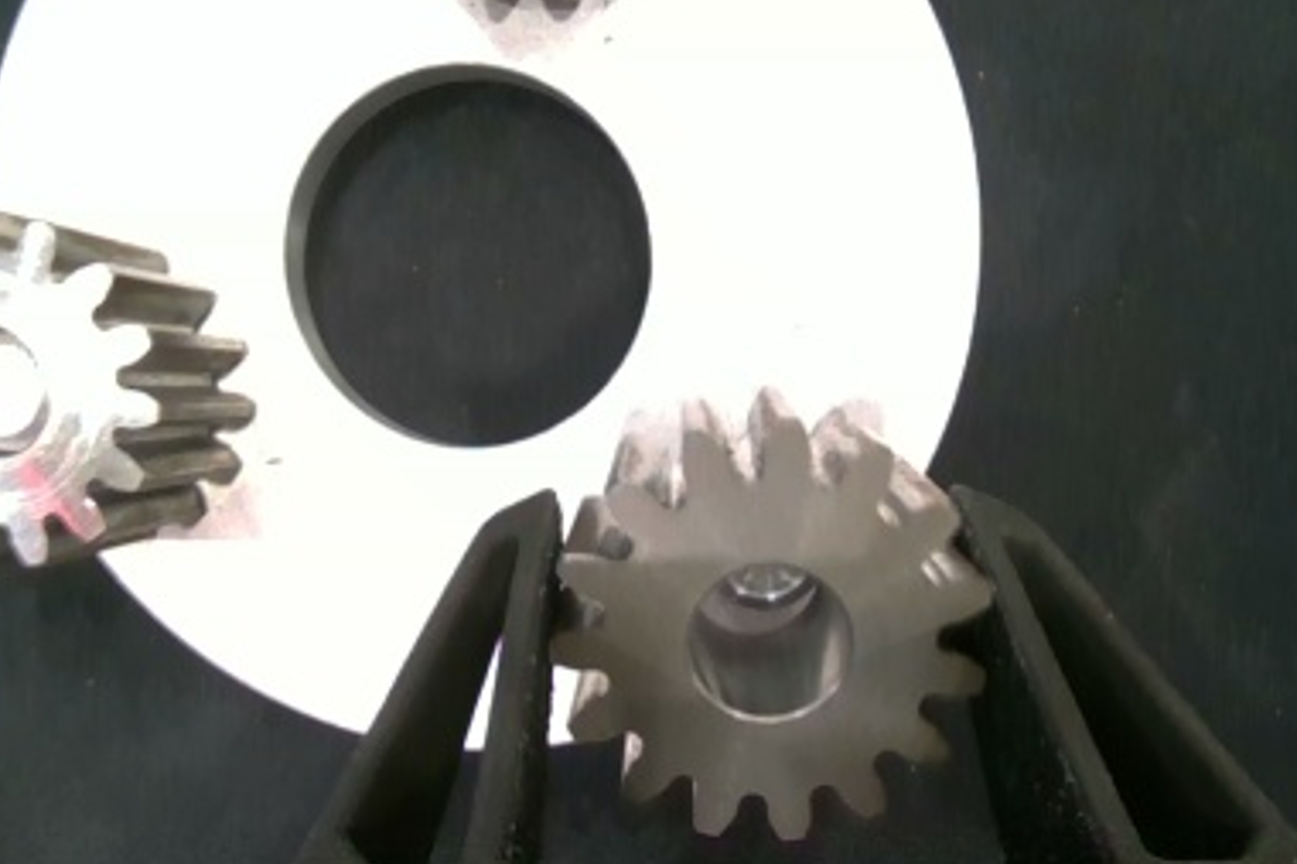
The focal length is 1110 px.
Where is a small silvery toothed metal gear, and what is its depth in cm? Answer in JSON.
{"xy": [35, 401], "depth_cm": 12.9}
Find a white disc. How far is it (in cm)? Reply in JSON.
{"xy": [756, 70], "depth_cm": 14.2}
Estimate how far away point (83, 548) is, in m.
0.137
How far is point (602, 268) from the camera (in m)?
0.156
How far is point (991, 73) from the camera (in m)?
0.148
